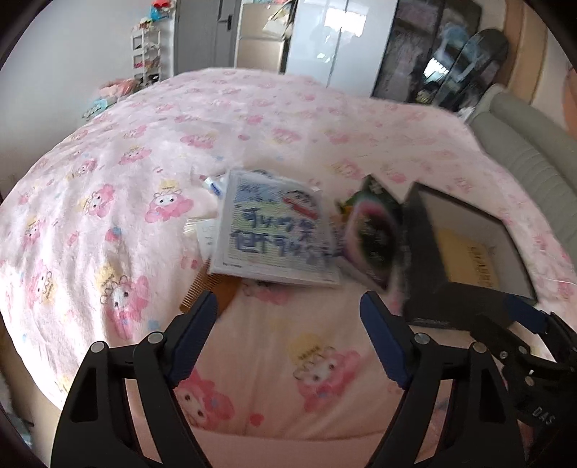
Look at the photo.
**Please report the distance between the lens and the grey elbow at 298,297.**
no grey elbow in this image

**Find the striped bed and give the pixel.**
not in view

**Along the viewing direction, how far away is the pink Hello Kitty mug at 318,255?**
no pink Hello Kitty mug in this image

